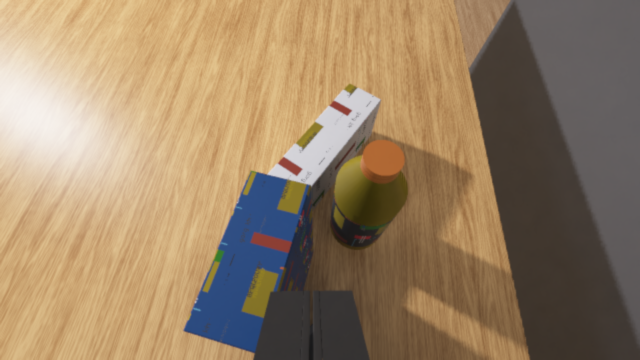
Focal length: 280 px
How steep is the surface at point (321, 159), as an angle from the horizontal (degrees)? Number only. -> 0
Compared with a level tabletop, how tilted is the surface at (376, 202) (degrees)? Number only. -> 60
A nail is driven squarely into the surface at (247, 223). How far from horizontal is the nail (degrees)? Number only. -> 90
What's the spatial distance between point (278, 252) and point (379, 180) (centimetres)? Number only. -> 9.4
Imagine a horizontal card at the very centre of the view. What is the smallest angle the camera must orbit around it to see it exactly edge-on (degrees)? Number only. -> 64
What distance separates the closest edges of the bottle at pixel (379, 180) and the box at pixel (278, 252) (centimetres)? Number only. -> 3.0
